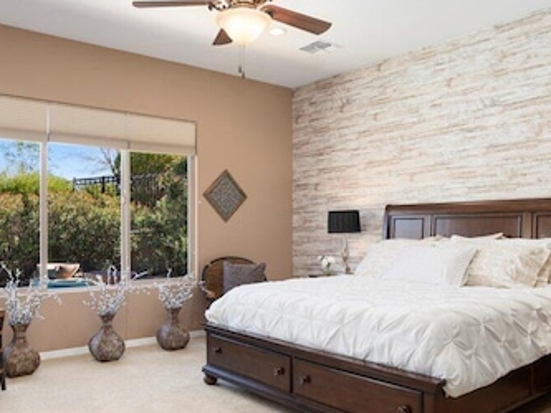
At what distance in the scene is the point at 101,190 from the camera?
5.59m

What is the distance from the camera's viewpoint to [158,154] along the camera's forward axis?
5.96 m

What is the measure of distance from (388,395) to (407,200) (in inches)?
126

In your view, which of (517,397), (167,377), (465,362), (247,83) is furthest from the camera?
(247,83)

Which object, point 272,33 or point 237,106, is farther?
point 237,106

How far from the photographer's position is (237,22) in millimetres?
3166

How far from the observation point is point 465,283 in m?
4.21

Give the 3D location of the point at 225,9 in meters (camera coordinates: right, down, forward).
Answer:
(-0.29, -1.16, 3.19)

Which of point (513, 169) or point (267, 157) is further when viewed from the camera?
point (267, 157)

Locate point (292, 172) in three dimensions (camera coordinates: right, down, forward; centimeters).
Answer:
(22, -44, 713)

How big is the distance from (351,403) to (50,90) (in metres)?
4.09

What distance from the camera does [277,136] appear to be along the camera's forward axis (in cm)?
699

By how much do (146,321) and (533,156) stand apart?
4194 millimetres

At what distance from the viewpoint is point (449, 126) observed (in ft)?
17.7

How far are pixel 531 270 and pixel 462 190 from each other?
1.34m

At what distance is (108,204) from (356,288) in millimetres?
2970

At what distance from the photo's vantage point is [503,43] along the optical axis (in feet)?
16.3

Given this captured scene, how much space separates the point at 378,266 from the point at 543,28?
8.27 feet

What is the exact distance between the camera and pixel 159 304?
5.79m

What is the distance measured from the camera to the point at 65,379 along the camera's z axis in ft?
14.2

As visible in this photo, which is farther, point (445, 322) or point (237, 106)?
point (237, 106)

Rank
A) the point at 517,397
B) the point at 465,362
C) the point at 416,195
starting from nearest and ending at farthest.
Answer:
the point at 465,362 < the point at 517,397 < the point at 416,195

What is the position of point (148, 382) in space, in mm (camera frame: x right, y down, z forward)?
(-1050, 1455, 4237)
